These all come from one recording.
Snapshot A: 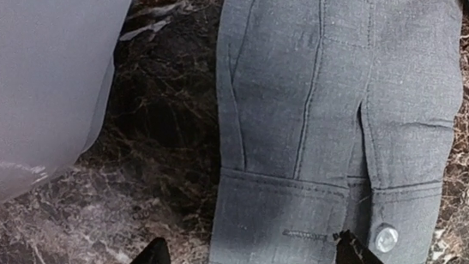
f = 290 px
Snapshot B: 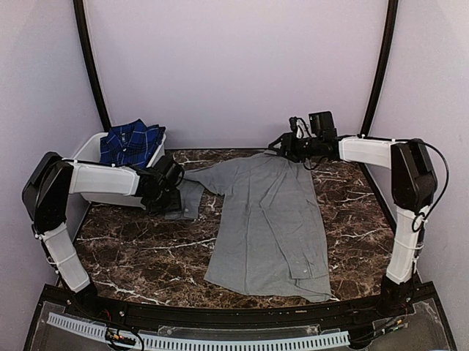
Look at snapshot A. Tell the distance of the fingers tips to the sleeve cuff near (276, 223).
about 1.4 in
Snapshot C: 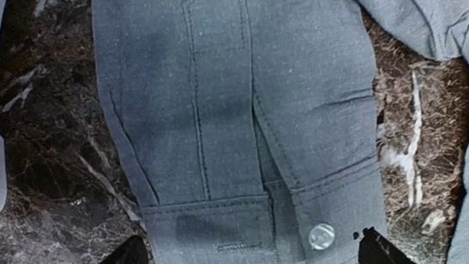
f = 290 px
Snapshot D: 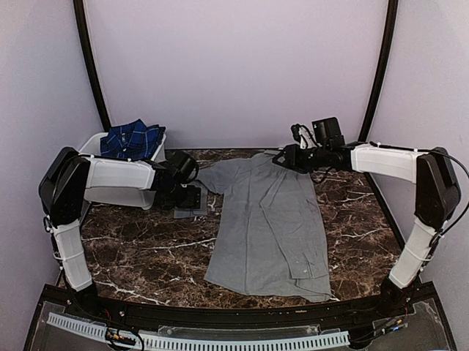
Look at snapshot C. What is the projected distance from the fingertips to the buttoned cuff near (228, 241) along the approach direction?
about 1.0 in
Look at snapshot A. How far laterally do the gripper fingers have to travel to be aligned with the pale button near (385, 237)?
2.6 in to the right
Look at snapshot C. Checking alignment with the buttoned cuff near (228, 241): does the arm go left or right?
left
